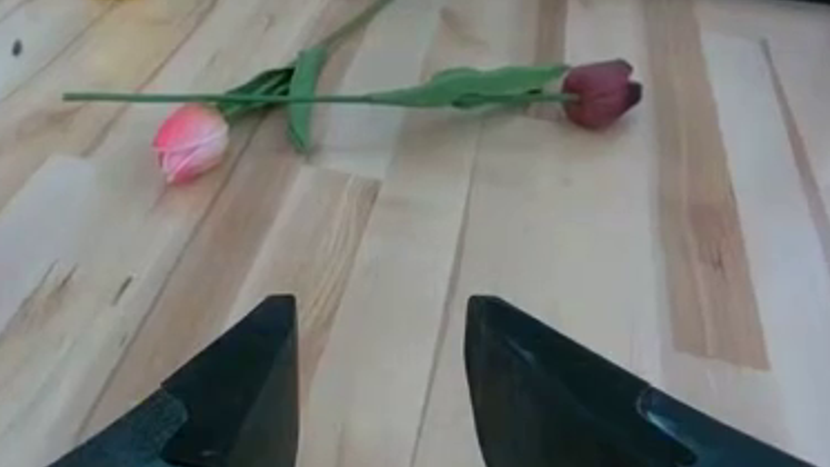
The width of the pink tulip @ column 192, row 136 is 4 centimetres.
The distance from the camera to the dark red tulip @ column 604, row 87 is 40 centimetres.
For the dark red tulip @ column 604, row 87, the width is 4 centimetres.
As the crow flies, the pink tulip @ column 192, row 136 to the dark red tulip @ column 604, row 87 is 23 centimetres.
